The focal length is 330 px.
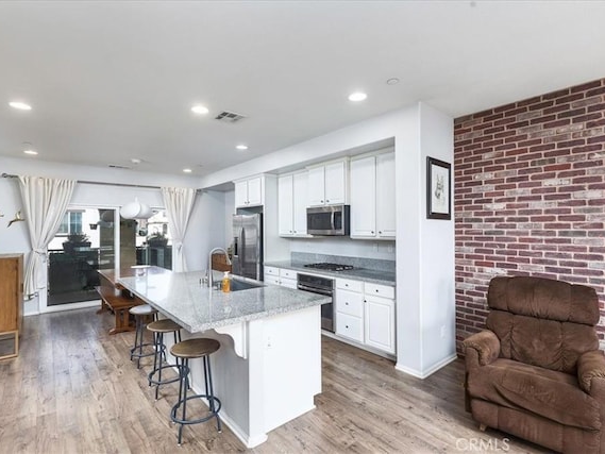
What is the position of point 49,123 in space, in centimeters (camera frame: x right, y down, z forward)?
(-281, -115, 354)

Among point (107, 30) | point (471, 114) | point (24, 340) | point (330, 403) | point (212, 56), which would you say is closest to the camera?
point (107, 30)

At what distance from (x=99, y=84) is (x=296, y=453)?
3.13 meters

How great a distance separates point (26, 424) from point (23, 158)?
4.59 m

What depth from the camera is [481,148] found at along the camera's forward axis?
11.4 feet

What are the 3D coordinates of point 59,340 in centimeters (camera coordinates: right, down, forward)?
(-319, 149, 417)

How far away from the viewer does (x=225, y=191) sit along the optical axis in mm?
7670

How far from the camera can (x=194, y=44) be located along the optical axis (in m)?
2.10

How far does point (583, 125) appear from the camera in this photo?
282 cm

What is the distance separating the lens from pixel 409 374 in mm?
3203

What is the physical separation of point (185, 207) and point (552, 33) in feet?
21.0

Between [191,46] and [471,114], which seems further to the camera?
[471,114]

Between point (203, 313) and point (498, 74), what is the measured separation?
2.88 m

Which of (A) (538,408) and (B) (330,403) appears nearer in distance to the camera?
(A) (538,408)

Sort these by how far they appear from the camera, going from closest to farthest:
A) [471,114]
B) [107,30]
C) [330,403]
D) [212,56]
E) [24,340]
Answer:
[107,30] < [212,56] < [330,403] < [471,114] < [24,340]

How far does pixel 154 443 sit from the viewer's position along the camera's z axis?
217 centimetres

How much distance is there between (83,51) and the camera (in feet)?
7.03

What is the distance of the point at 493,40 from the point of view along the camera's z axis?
84.6 inches

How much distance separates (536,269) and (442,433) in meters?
1.76

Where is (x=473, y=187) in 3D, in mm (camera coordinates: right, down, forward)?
(1814, -418, 3514)

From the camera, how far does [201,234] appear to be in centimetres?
735

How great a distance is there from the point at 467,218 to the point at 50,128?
481cm

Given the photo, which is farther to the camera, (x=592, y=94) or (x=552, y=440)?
(x=592, y=94)
